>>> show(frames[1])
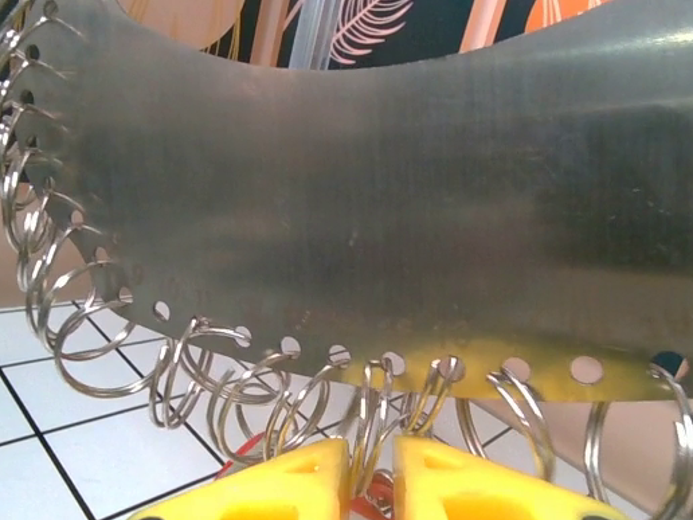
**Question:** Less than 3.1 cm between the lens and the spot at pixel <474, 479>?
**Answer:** No

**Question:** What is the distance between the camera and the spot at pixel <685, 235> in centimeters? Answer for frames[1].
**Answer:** About 7.1 cm

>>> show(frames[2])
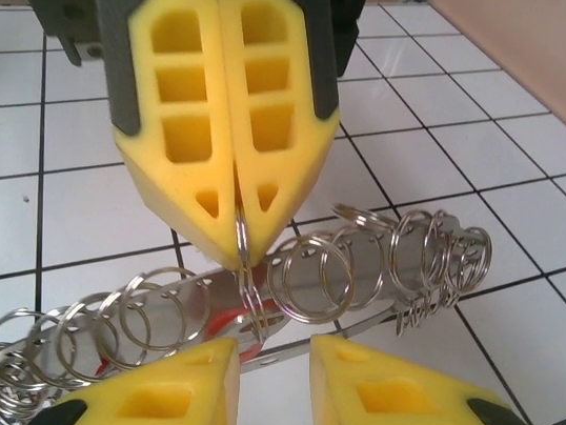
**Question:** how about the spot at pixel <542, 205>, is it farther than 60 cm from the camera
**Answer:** No

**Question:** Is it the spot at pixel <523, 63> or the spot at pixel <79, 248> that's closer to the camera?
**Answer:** The spot at pixel <79, 248>

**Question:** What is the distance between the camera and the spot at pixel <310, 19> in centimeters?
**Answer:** About 9.5 cm

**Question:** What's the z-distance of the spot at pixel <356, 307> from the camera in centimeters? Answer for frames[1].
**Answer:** About 9.0 cm

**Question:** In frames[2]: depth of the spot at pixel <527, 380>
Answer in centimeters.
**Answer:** About 30.5 cm

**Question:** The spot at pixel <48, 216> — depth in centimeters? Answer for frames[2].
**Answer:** About 32.5 cm

